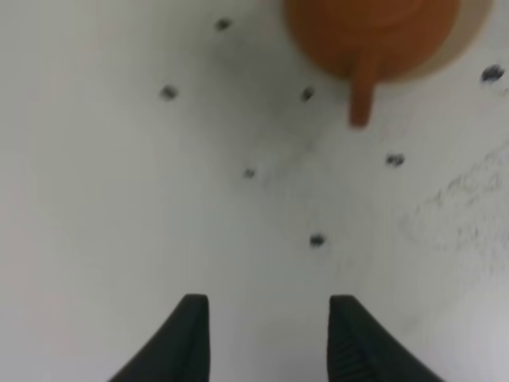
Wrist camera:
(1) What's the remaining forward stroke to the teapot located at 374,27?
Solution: 18.6 centimetres
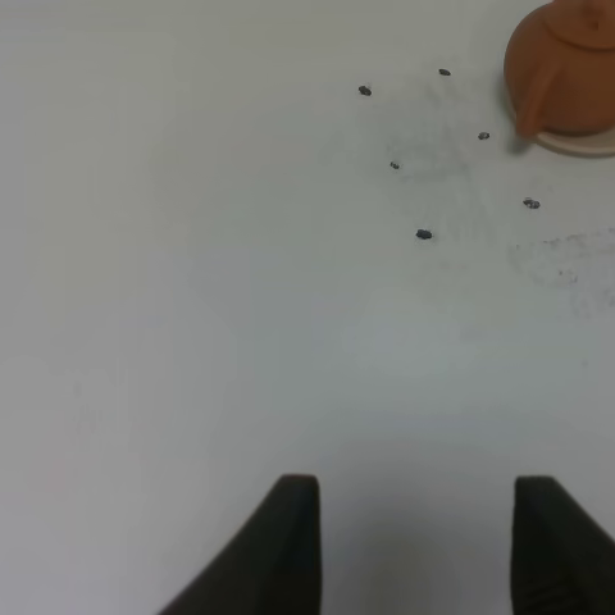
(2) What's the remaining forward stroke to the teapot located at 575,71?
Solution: 38.5 centimetres
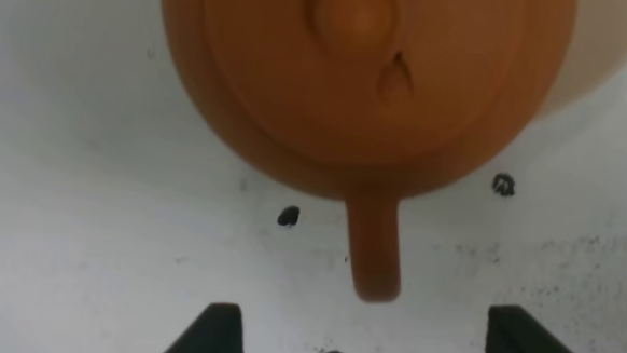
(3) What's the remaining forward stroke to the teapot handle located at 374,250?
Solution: 2.1 centimetres
